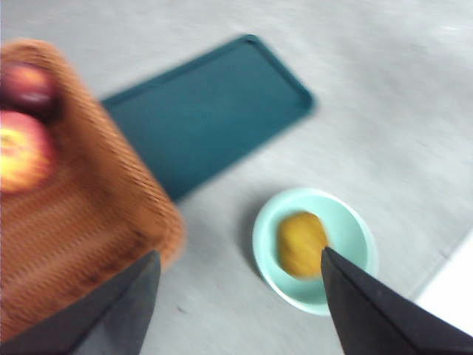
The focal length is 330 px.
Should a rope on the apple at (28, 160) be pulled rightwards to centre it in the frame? Yes.
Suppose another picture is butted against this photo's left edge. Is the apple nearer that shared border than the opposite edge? Yes.
